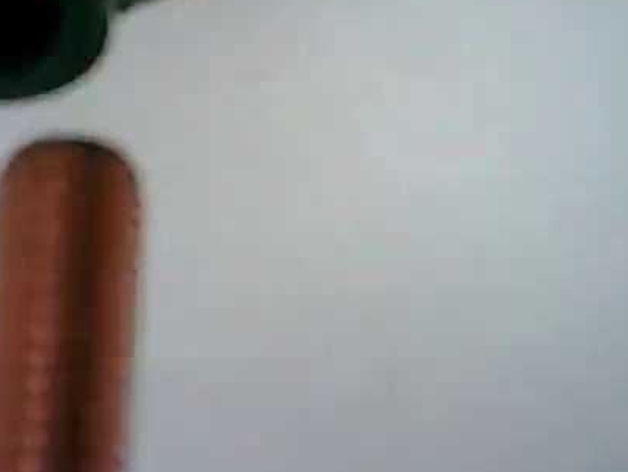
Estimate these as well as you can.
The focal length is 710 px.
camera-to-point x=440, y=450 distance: 232 mm
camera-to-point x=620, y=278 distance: 273 mm
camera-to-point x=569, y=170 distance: 275 mm
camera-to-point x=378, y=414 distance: 234 mm
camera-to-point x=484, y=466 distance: 233 mm
